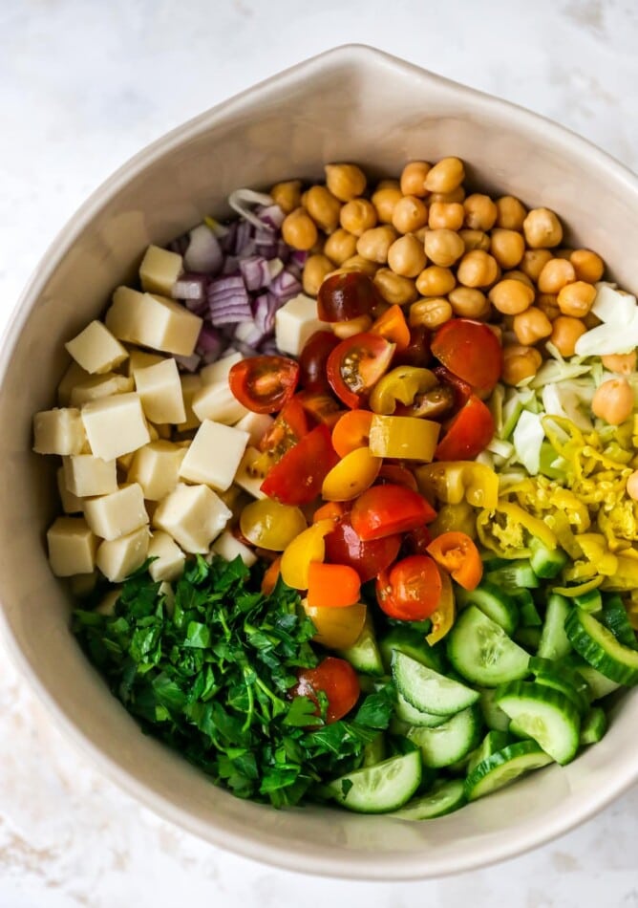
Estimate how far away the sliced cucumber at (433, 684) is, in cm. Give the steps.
Edge pixels: (392, 655), (478, 700)
Physical size: about 3.1 cm
Apparent size = sqrt((478 - 392)^2 + (700 - 655)^2) = 97 px
Focal length: about 1320 px
Distance = focal length * physical size / apparent size = 1320 * 3.1 / 97 = 42.2 cm
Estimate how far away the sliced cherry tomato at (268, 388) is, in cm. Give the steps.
Edge pixels: (228, 381), (298, 381)
Physical size: about 2.3 cm
Apparent size = 298 - 228 = 70 px
Distance = focal length * physical size / apparent size = 1320 * 2.3 / 70 = 43.4 cm
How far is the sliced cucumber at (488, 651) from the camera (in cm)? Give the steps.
Edge pixels: (460, 615), (525, 677)
Physical size: about 2.9 cm
Apparent size = sqrt((525 - 460)^2 + (677 - 615)^2) = 90 px
Distance = focal length * physical size / apparent size = 1320 * 2.9 / 90 = 42.5 cm
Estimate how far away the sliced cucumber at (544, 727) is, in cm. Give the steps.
Edge pixels: (499, 689), (579, 746)
Physical size: about 3.0 cm
Apparent size = sqrt((579 - 499)^2 + (746 - 689)^2) = 98 px
Distance = focal length * physical size / apparent size = 1320 * 3.0 / 98 = 40.4 cm
